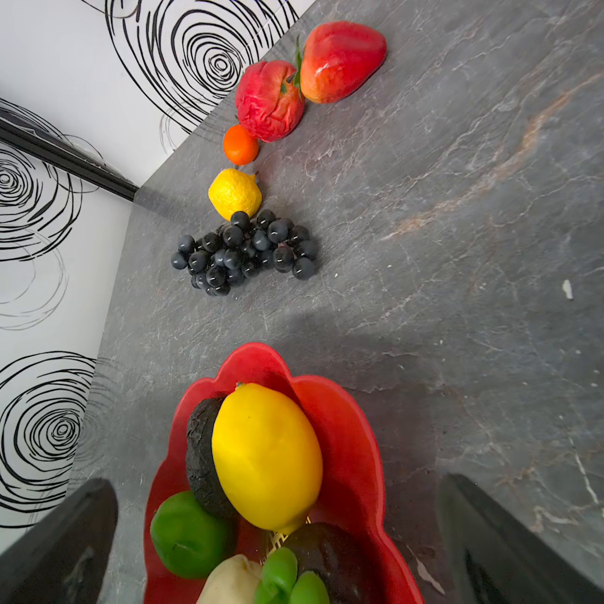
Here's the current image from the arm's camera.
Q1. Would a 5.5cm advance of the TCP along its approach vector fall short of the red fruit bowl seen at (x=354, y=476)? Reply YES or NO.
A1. YES

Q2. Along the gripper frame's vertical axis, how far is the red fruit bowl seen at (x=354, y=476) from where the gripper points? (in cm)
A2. down: 9.4cm

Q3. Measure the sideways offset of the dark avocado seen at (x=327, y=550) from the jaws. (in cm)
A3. right: 2.6cm

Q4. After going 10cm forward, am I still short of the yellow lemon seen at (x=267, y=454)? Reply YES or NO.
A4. NO

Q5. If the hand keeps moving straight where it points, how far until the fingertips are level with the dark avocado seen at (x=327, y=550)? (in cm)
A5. about 3.9cm

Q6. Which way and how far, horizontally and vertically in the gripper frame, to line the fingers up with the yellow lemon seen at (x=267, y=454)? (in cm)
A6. left: 0.6cm, then down: 7.9cm

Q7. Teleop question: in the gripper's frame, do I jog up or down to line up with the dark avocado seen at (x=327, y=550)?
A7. down

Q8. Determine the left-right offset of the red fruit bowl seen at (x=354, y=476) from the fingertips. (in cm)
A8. right: 4.7cm

